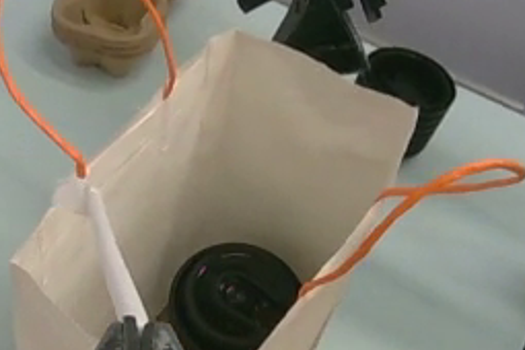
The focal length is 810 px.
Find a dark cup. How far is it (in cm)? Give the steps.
Location: (402, 75)
Endpoints: (382, 48), (435, 126)
Apparent size = √((435 − 382)² + (126 − 48)²) = 94 px
True size ≈ 8.8 cm
Distance = focal length × true size / apparent size = 810 × 8.8 / 94 = 75.8 cm
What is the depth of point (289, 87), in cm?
45.9
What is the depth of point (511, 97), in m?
0.926
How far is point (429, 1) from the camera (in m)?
0.910
